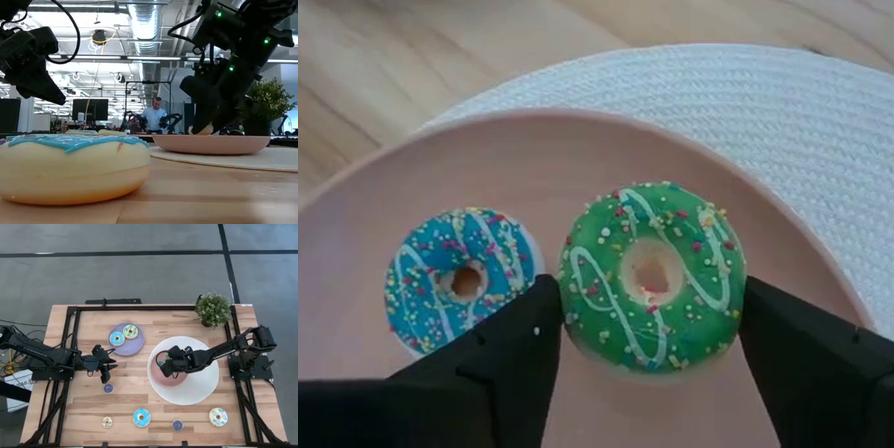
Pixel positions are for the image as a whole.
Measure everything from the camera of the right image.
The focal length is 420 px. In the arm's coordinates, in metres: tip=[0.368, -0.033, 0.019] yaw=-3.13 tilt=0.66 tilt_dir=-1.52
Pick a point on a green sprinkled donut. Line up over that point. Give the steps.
Green sprinkled donut: pixel (650, 275)
Spot straight below the gripper: (646, 292)
Gap right in the image ≈ 0.000 m
Gap up in the image ≈ 0.002 m
Image right, in the arm's axes = (cos(yaw), sin(yaw)) = (cos(-3.13), sin(-3.13)) = (-1.000, -0.012)
Image up, in the arm's axes = (-sin(yaw), cos(yaw)) = (0.012, -1.000)
Move = gap right * image right + gap up * image up = 0.000 * (-1.000, -0.012) + 0.002 * (0.012, -1.000) = (0.000, -0.002) m
Goal = tip + move = (0.368, -0.033) + (0.000, -0.002) = (0.368, -0.035) m
Length of the move = sqrt(0.000^2 + (-0.002)^2) = 0.002 m
Lined up to begin with (within 0.02 m)? 0.002 < 0.02, so yes
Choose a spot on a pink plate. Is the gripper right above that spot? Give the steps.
Pink plate: pixel (355, 231)
Spot straight below the gripper: (646, 292)
Gap right in the image ≈ -0.092 m
Gap up in the image ≈ 0.021 m
Image right, in the arm's axes = (cos(yaw), sin(yaw)) = (cos(-3.13), sin(-3.13)) = (-1.000, -0.012)
Image up, in the arm's axes = (-sin(yaw), cos(yaw)) = (0.012, -1.000)
Move = gap right * image right + gap up * image up = -0.092 * (-1.000, -0.012) + 0.021 * (0.012, -1.000) = (0.092, -0.020) m
Goal = tip + move = (0.368, -0.033) + (0.092, -0.020) = (0.460, -0.053) m
Length of the move = sqrt(0.092^2 + (-0.020)^2) = 0.094 m
Lined up (within 0.02 m)? 0.094 >= 0.02, so no
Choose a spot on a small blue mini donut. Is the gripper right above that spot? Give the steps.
Small blue mini donut: pixel (462, 280)
Spot straight below the gripper: (646, 292)
Gap right in the image ≈ -0.053 m
Gap up in the image ≈ 0.005 m
Image right, in the arm's axes = (cos(yaw), sin(yaw)) = (cos(-3.13), sin(-3.13)) = (-1.000, -0.012)
Image up, in the arm's axes = (-sin(yaw), cos(yaw)) = (0.012, -1.000)
Move = gap right * image right + gap up * image up = -0.053 * (-1.000, -0.012) + 0.005 * (0.012, -1.000) = (0.053, -0.004) m
Goal = tip + move = (0.368, -0.033) + (0.053, -0.004) = (0.421, -0.037) m
Length of the move = sqrt(0.053^2 + (-0.004)^2) = 0.053 m
Lined up (within 0.02 m)? 0.053 >= 0.02, so no
